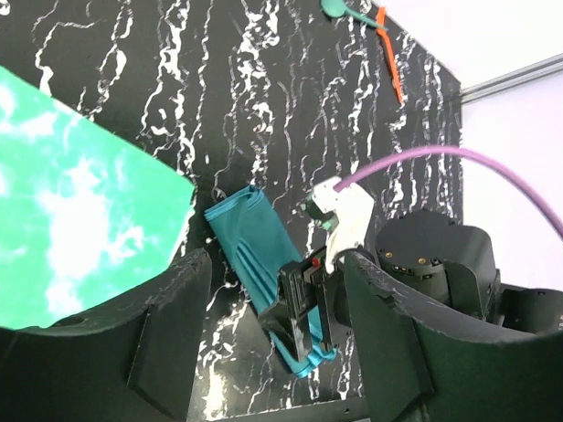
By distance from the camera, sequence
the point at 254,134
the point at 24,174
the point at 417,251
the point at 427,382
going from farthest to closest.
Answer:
the point at 254,134 → the point at 24,174 → the point at 417,251 → the point at 427,382

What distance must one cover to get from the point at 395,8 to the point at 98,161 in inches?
25.37

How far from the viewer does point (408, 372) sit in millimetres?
74

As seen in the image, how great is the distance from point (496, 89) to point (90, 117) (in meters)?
0.894

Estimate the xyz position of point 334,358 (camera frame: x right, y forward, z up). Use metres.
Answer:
(0.077, 0.511, -0.214)

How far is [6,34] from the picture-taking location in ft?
1.030

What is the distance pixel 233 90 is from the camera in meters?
0.456

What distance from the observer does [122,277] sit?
12.76 inches

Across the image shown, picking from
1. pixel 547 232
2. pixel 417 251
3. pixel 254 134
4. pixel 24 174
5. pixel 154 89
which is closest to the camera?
pixel 417 251

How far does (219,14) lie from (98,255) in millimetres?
335

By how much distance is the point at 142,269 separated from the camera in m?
0.334

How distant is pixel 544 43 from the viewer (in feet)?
2.403

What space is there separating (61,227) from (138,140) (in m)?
0.120

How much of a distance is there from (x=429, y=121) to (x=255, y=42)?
448 mm

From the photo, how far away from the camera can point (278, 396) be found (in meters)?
0.445

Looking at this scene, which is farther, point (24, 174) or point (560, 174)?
point (560, 174)

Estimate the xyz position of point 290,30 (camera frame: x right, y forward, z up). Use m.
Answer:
(0.013, 0.532, 0.270)

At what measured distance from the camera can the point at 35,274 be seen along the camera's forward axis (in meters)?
0.285

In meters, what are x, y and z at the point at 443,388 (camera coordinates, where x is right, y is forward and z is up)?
(0.028, 0.060, -0.030)

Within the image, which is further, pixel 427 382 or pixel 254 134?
pixel 254 134

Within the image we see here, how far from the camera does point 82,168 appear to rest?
0.314 m

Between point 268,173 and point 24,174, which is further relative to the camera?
point 268,173

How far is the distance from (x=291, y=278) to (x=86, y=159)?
0.210m
